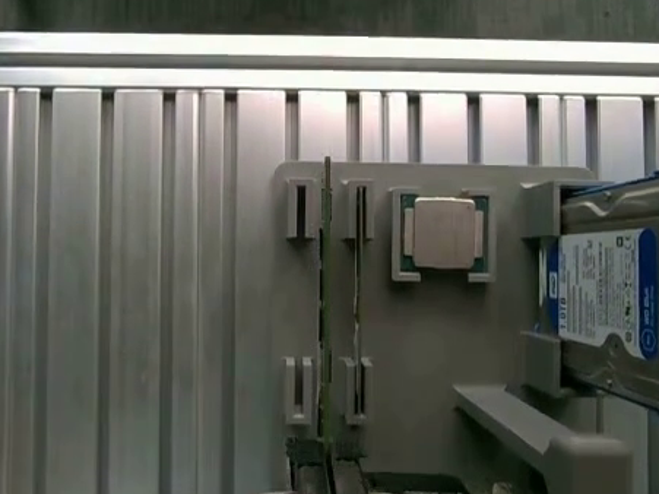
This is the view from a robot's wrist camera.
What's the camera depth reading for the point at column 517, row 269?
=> The depth is 37.6 cm.
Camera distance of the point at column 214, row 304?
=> About 36.5 cm from the camera.
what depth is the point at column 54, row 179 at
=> I'd estimate 35.7 cm.
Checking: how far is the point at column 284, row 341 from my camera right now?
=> 36.1 cm.
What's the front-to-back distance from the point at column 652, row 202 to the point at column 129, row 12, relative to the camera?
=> by 92.6 cm
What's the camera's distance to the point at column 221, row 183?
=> Roughly 36.7 cm from the viewpoint.
